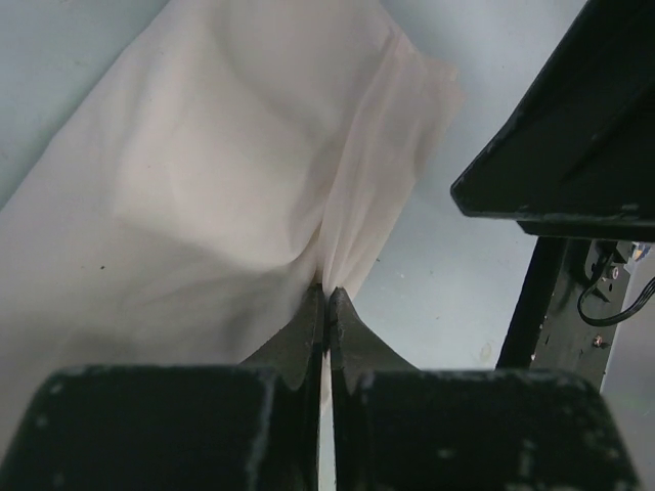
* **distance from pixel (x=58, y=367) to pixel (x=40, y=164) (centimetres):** 5.1
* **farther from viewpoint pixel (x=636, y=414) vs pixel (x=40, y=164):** pixel (x=636, y=414)
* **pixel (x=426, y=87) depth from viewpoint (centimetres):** 17.3
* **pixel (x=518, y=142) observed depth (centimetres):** 11.8
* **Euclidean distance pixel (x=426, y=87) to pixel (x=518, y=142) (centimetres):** 6.8
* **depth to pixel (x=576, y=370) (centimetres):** 29.4
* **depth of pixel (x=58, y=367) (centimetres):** 10.0
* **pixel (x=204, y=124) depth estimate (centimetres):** 11.7
